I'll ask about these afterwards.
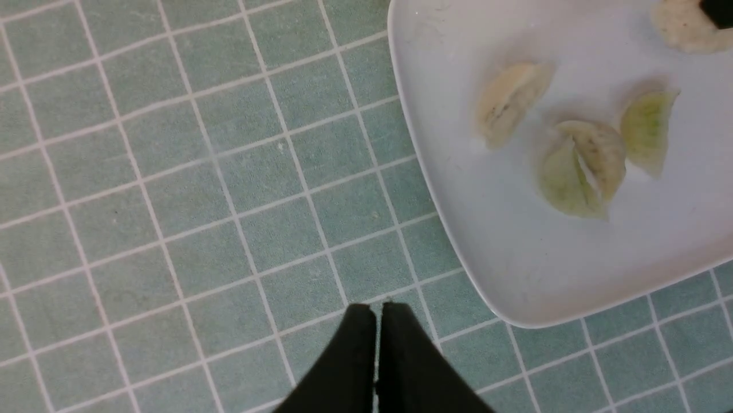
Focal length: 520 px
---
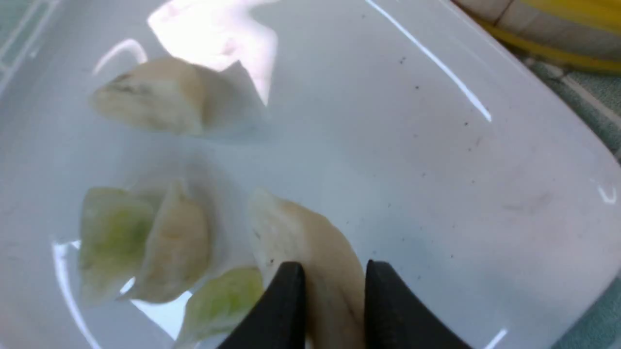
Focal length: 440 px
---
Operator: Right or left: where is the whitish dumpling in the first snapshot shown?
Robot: right
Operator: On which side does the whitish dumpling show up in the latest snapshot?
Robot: left
